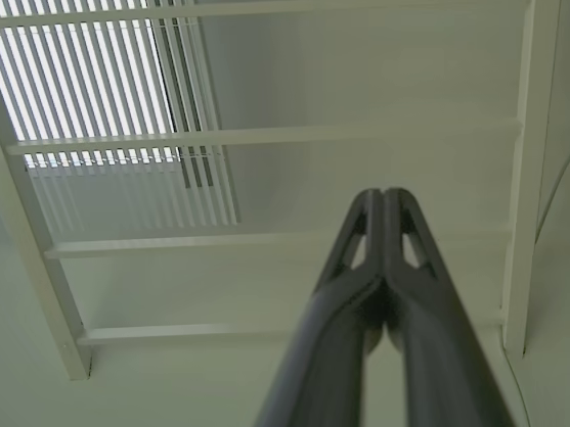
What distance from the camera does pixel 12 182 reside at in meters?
0.914

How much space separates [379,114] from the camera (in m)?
1.023

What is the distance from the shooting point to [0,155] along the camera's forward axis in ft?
2.914

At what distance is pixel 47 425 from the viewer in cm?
112.3

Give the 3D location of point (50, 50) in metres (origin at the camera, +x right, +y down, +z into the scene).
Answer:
(-0.438, -0.308, 0.983)

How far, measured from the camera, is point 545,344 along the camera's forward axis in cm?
93.8

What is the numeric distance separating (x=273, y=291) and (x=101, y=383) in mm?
398

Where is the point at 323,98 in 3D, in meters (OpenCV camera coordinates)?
(0.081, -0.239, 1.027)

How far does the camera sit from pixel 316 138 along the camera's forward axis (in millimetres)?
780

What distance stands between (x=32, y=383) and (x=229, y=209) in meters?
0.543

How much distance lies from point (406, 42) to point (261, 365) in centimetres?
71.7

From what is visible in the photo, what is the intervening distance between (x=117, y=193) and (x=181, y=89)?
0.317 m

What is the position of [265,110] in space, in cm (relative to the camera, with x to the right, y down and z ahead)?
(-4.0, -21.7, 106.1)

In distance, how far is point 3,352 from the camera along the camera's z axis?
1201 millimetres

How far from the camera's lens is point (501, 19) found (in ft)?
2.875

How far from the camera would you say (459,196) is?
1063mm

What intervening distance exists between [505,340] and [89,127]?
0.921 meters

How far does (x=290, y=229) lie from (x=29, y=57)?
623mm
